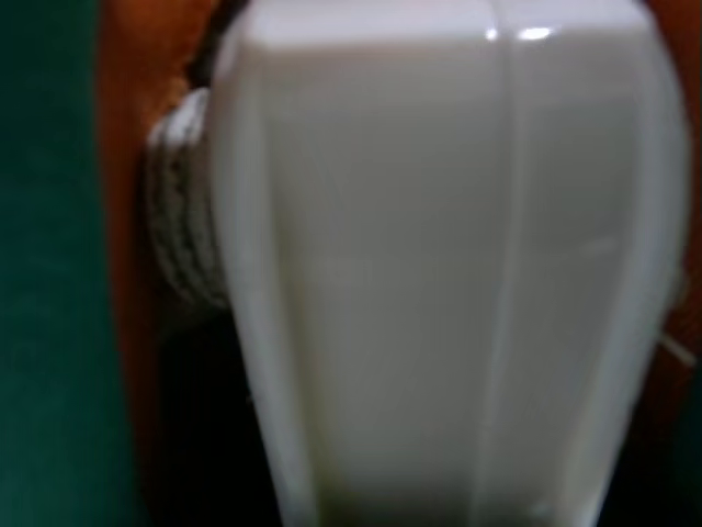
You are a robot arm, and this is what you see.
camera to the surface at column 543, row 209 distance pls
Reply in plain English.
Around 5.3cm.
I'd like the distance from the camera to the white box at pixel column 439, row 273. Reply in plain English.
Roughly 5.5cm.
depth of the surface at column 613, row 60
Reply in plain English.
Roughly 5.3cm.
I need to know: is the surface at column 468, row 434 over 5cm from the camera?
Yes.
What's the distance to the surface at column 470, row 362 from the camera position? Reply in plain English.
It's roughly 5.9cm from the lens.
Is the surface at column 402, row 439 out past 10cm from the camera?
No.
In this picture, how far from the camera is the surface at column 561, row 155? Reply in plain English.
It's 5.2cm away.
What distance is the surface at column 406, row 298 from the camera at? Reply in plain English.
It's about 5.6cm away.
